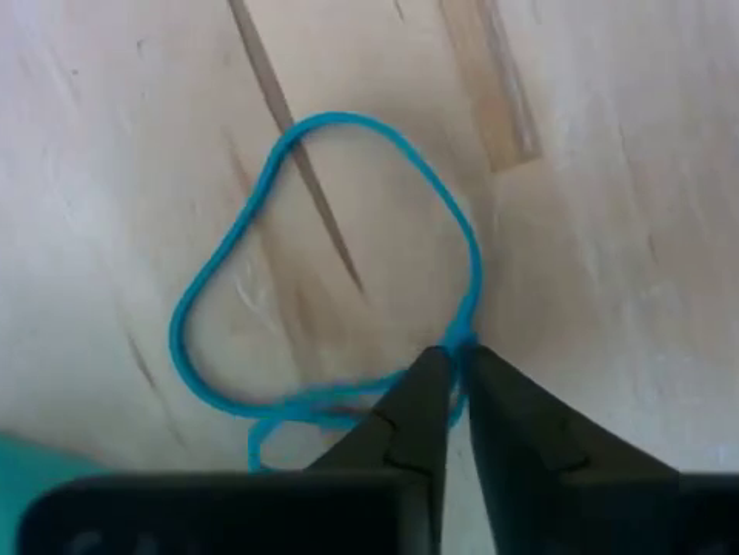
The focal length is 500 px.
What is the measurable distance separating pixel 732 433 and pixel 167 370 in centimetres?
12.4

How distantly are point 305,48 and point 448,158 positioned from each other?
3.3cm

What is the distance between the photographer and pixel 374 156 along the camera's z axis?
0.10 m

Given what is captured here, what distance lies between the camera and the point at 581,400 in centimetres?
10.2

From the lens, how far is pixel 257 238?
0.341 feet

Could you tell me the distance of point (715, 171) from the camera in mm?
86

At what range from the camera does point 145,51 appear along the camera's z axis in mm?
97

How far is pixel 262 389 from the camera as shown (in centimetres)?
11.4

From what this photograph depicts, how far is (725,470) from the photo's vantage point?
0.10 meters

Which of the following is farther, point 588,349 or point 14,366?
point 14,366

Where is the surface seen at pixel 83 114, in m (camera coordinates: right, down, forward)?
(-0.056, -0.032, 0.103)

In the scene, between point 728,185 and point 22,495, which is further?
point 22,495

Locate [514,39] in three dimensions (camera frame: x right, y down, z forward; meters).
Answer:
(0.026, -0.042, 0.086)

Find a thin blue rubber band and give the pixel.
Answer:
(319, 276)

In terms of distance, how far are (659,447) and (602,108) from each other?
7.2 centimetres

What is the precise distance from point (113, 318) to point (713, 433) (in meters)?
0.13

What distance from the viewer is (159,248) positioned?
0.355 ft

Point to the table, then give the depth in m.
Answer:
(655,201), 0.089 m
